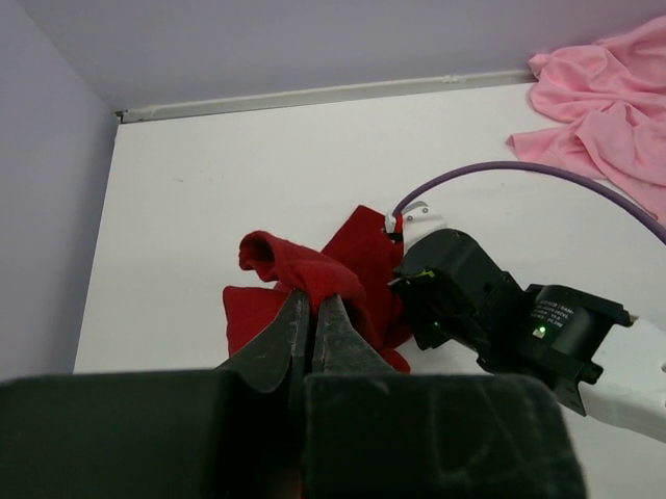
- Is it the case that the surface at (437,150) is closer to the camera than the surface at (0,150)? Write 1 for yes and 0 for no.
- 0
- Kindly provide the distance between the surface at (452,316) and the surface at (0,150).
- Approximately 586 millimetres
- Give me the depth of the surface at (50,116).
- Approximately 604 millimetres
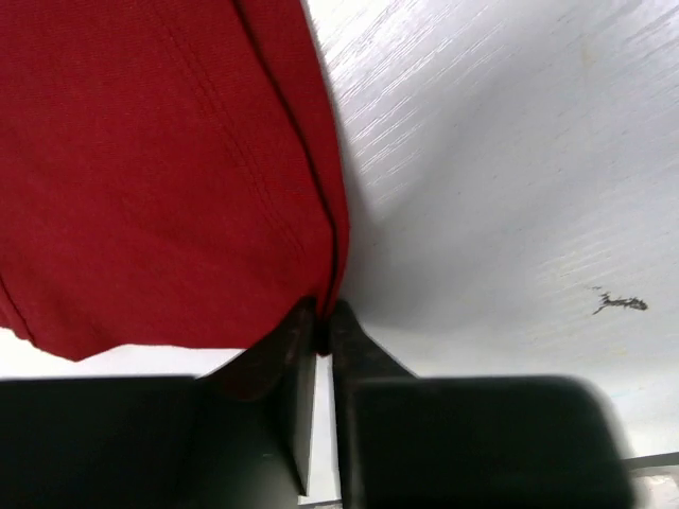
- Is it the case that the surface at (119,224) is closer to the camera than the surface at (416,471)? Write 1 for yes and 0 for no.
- 0
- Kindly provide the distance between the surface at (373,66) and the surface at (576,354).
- Approximately 105 millimetres
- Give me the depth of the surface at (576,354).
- Approximately 129 millimetres
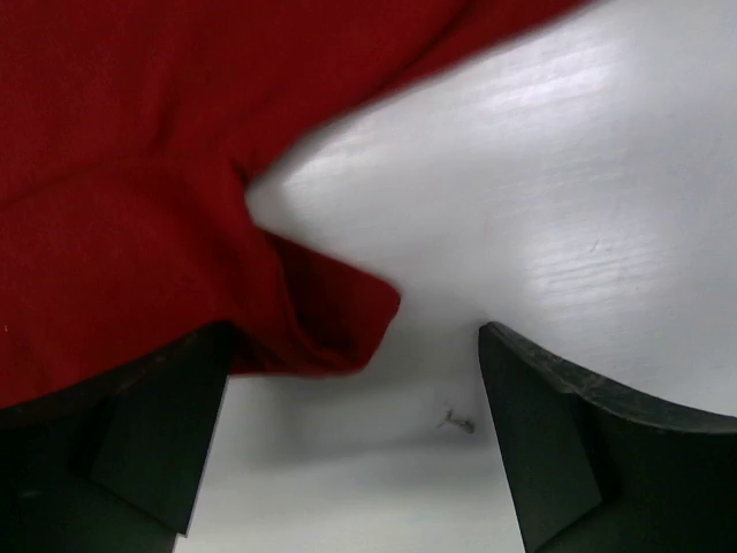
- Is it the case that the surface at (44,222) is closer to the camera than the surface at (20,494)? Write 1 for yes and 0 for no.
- 0
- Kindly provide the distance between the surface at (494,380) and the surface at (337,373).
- Approximately 51 millimetres
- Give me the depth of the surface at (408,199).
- Approximately 141 millimetres
